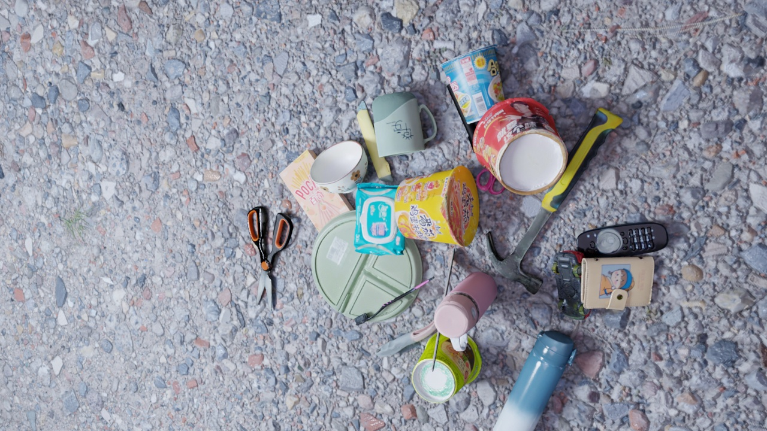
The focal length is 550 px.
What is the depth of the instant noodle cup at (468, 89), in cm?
92.1
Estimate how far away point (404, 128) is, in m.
0.95
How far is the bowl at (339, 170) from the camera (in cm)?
104.0
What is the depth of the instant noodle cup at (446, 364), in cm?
98.8
